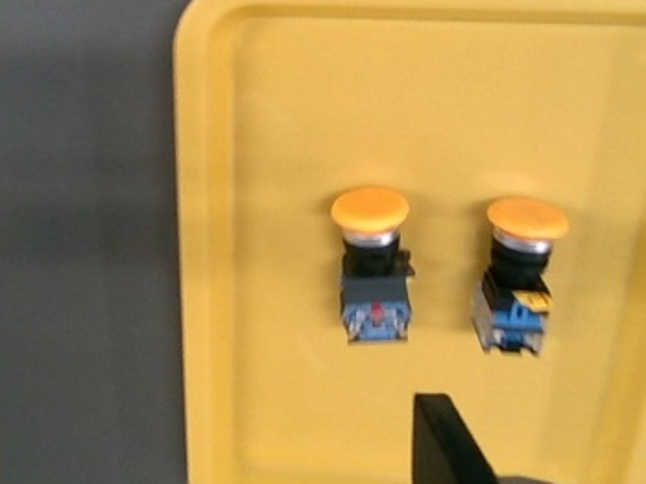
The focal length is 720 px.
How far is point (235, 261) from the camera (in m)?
0.405
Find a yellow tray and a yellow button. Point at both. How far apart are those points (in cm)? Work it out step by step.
Yellow tray: at (593, 98), depth ≈ 35.5 cm
Yellow button: at (371, 209), depth ≈ 36.2 cm
Gap across the image ≈ 12.3 cm
Depth gap = 36.2 - 35.5 = 0.7 cm
Straight-line distance = sqrt(gap across the image^2 + depth gap^2) = sqrt(12.3^2 + 0.7^2) = 12.3 cm
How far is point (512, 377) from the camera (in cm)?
41.6
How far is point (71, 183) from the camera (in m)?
0.401
